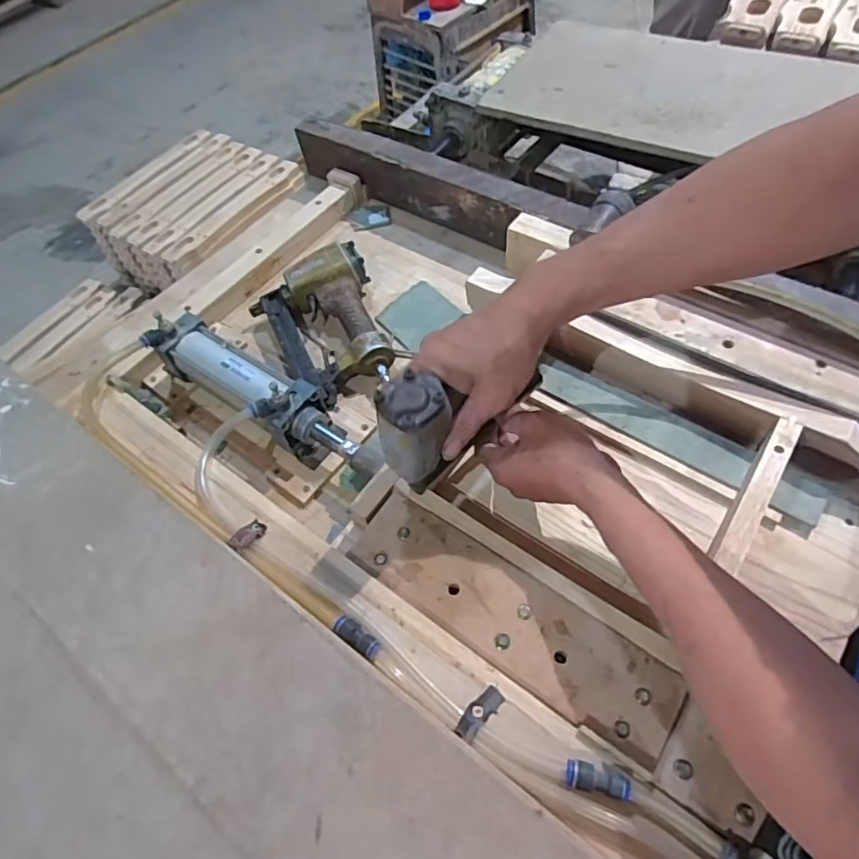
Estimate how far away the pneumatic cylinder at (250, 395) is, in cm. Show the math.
Endpoints: (155, 317), (379, 468)
Physical span ≈ 30.6 cm
Span in pixels = √((379 - 155)² + (468 - 317)²) = 270 px
Focal length ≈ 550 px
Distance from the camera = focal length · physical span / span in pixels = 550 · 30.6 / 270 = 62.3 cm
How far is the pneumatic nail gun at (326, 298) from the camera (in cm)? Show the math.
Endpoints: (313, 252), (387, 374)
Physical span ≈ 18.2 cm
Span in pixels = √((387 - 313)² + (374 - 252)²) = 143 px
Distance from the camera = focal length · physical span / span in pixels = 550 · 18.2 / 143 = 70.0 cm
